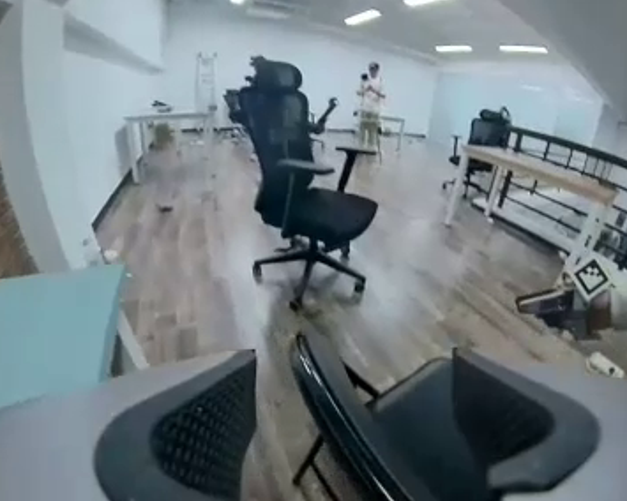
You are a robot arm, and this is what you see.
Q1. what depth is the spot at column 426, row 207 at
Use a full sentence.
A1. In camera coordinates, the spot at column 426, row 207 has a depth of 2.75 m.

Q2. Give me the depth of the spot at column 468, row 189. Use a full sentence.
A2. The spot at column 468, row 189 lies at roughly 3.35 m from the camera.

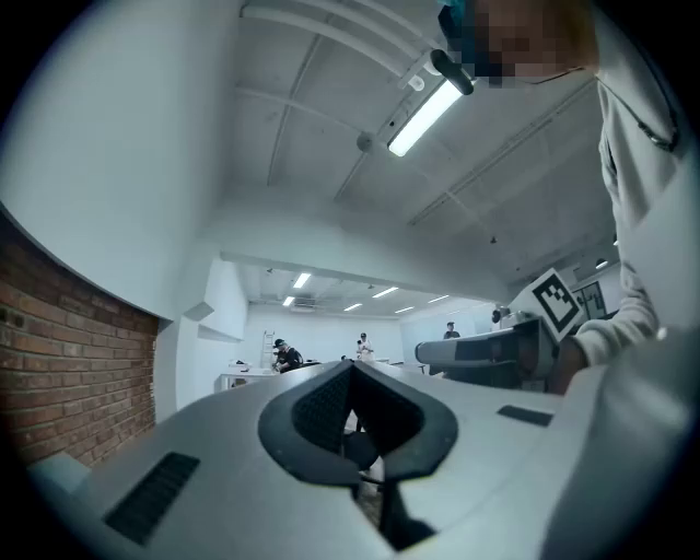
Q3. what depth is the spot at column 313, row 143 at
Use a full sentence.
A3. In camera coordinates, the spot at column 313, row 143 has a depth of 1.58 m.

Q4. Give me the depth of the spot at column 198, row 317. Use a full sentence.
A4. The spot at column 198, row 317 lies at roughly 1.24 m from the camera.

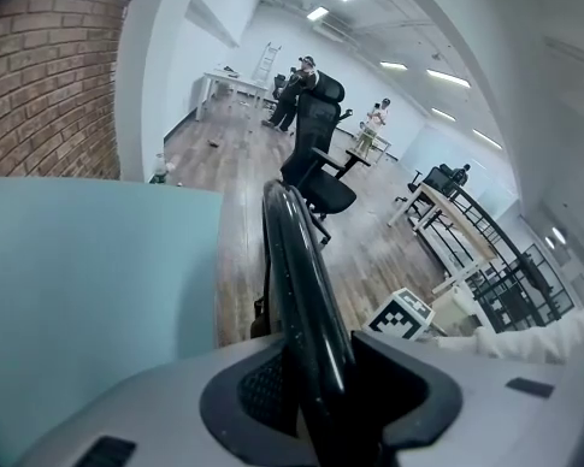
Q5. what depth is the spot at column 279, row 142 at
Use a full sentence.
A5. In camera coordinates, the spot at column 279, row 142 has a depth of 3.19 m.

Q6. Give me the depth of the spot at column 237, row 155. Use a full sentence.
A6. The spot at column 237, row 155 lies at roughly 2.28 m from the camera.

